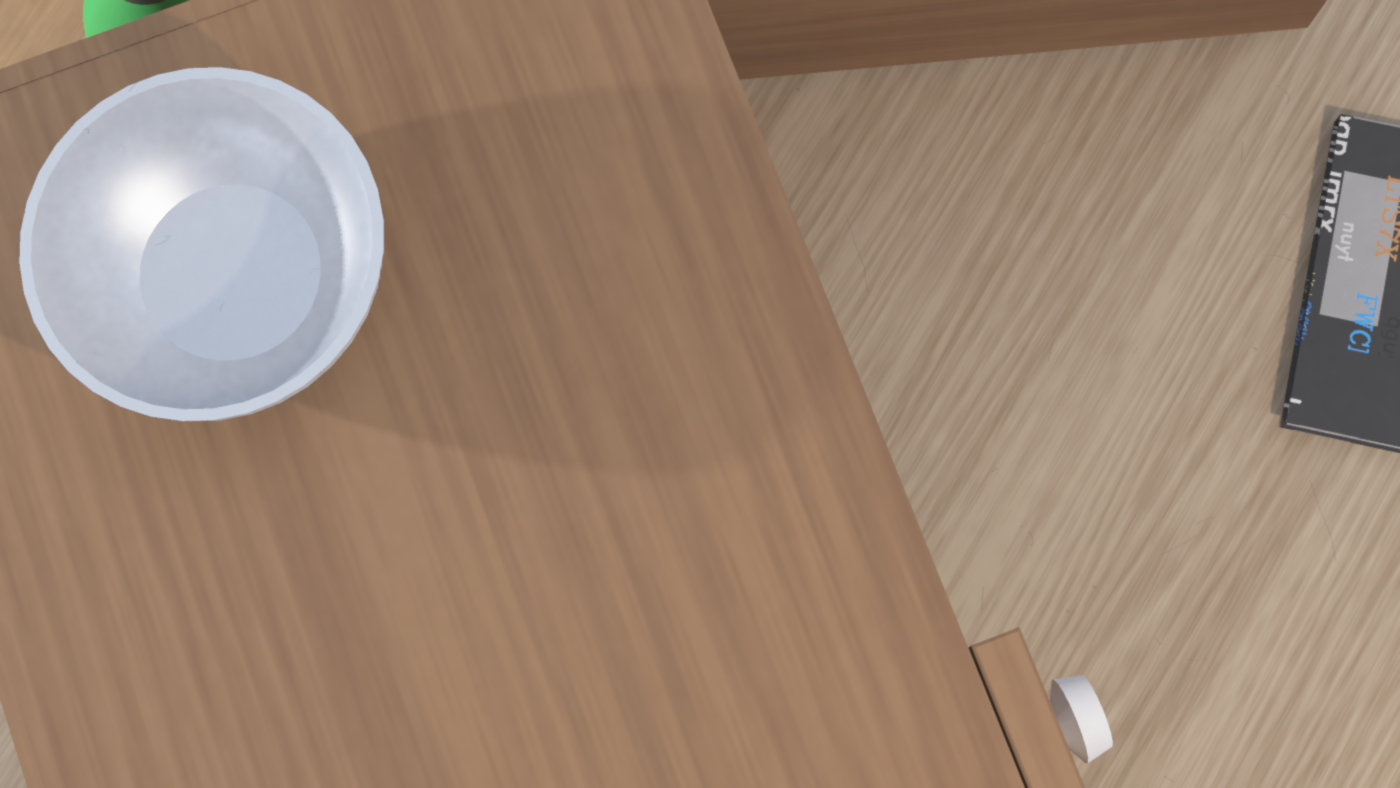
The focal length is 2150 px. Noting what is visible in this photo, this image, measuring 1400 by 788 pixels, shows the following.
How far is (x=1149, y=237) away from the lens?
809mm

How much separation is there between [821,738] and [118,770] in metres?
0.19

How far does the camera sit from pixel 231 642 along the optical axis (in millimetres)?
577

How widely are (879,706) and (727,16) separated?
0.941 feet

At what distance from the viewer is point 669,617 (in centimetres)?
57.6

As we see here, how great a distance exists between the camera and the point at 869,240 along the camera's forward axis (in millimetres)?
811

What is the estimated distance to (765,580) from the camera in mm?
578

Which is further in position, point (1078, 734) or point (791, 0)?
point (791, 0)

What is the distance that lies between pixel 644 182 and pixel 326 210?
0.09 m

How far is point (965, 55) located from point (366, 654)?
36.6cm

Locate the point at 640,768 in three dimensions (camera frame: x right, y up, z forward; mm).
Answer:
(-16, -99, 569)

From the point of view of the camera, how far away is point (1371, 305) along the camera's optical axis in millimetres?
791

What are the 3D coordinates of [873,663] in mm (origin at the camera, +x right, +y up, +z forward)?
(46, -72, 573)

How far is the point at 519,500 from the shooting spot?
583mm

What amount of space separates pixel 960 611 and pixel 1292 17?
25.7 centimetres

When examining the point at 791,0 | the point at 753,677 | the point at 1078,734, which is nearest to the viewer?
the point at 753,677

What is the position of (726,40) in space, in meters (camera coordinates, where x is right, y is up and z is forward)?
(0.010, 0.128, 0.779)

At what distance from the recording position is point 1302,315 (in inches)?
31.52

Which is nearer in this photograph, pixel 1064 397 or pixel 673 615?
pixel 673 615

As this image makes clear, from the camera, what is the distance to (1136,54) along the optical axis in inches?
32.40

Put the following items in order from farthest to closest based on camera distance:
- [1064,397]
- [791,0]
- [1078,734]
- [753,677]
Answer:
1. [1064,397]
2. [791,0]
3. [1078,734]
4. [753,677]

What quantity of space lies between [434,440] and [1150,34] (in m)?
0.36

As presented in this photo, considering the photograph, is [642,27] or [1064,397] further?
[1064,397]
